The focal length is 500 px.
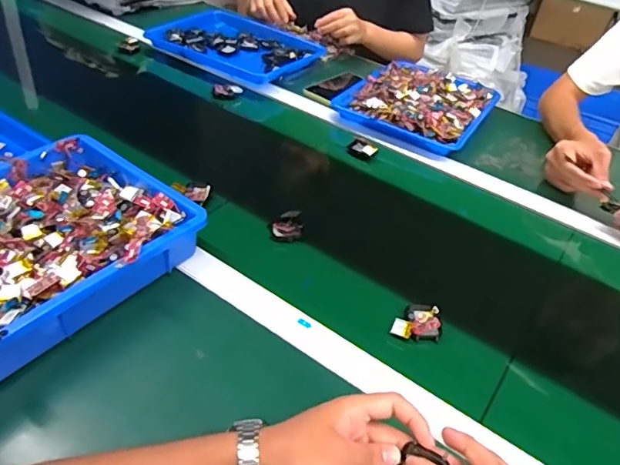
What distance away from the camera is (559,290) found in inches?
42.45

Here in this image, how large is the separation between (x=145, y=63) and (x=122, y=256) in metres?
0.696

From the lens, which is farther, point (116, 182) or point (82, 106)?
point (82, 106)

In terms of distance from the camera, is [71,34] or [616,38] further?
[71,34]

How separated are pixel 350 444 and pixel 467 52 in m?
1.409

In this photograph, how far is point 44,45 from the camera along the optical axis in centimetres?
127.4

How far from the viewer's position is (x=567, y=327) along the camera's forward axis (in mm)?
1060

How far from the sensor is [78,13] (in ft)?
3.751

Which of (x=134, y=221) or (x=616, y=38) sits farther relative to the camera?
(x=616, y=38)

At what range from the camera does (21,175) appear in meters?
0.593

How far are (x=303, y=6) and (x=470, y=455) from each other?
3.677 ft

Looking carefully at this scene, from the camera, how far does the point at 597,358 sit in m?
1.027

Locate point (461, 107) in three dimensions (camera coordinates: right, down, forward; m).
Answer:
(0.285, -0.235, 0.932)

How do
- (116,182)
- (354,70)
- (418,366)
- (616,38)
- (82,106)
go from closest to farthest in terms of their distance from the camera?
1. (418,366)
2. (116,182)
3. (616,38)
4. (354,70)
5. (82,106)

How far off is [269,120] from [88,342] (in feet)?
1.937

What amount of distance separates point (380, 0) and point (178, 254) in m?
0.829

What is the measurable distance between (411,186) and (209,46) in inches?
20.61

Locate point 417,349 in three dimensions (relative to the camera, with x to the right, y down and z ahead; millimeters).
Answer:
(116, 127, 539)

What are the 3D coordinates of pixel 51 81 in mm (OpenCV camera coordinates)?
(-722, -422, 1384)

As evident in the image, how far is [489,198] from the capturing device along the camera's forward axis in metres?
0.783

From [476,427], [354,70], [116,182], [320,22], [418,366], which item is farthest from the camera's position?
[354,70]

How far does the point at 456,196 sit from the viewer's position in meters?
0.771

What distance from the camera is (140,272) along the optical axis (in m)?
0.511
